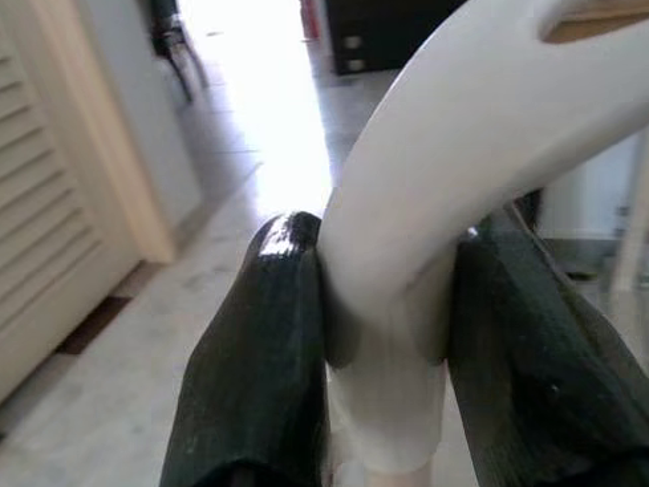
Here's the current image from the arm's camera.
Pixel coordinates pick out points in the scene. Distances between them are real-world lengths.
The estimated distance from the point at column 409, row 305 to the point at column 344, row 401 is 28 mm.
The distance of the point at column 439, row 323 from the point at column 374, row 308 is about 11 mm.
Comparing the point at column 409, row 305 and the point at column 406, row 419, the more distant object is the point at column 406, row 419.
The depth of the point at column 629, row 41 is 88 mm.
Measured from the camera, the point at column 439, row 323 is 77 mm away.
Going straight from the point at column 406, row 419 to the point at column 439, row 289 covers 36 mm.
